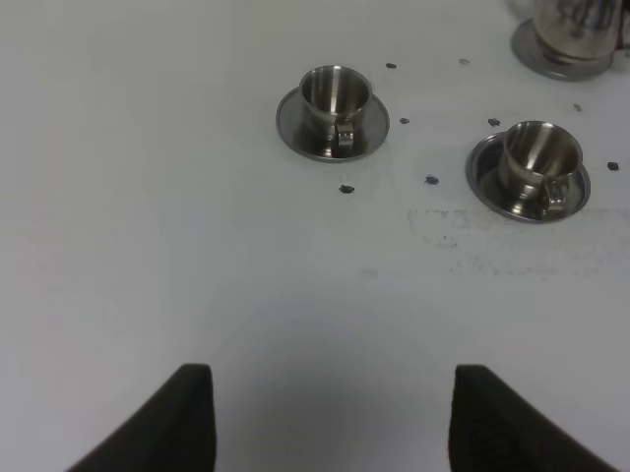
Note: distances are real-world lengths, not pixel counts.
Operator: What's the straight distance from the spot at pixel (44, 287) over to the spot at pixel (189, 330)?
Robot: About 10.7 cm.
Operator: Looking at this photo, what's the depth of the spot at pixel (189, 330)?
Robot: About 40.2 cm.
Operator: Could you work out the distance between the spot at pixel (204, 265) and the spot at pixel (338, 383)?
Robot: About 13.0 cm.
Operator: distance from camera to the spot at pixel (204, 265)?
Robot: About 43.3 cm.
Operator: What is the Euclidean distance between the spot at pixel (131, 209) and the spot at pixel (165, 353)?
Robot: About 12.7 cm.
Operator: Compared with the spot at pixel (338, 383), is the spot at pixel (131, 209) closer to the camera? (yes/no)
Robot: No.
